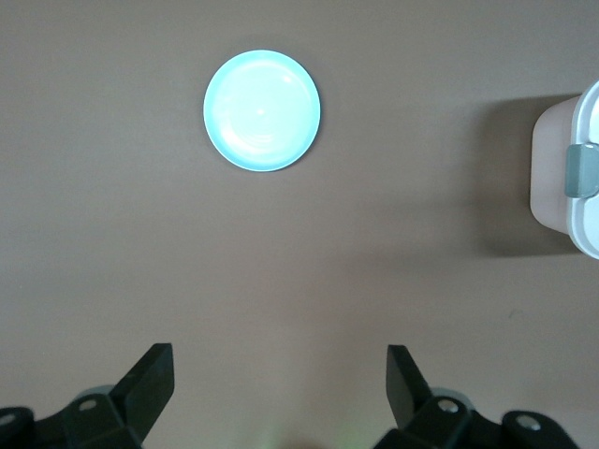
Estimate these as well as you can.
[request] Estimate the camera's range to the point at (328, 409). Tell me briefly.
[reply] Depth: 0.672 m.
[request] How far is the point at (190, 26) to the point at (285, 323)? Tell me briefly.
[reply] Around 0.515 m, point to point.
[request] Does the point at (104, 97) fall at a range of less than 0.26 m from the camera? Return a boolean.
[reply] false
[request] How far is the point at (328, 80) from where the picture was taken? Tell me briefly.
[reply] About 0.575 m from the camera.
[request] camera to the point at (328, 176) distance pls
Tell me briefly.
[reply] Roughly 0.600 m from the viewpoint.
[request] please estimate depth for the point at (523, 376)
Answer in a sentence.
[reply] I'd estimate 0.648 m.
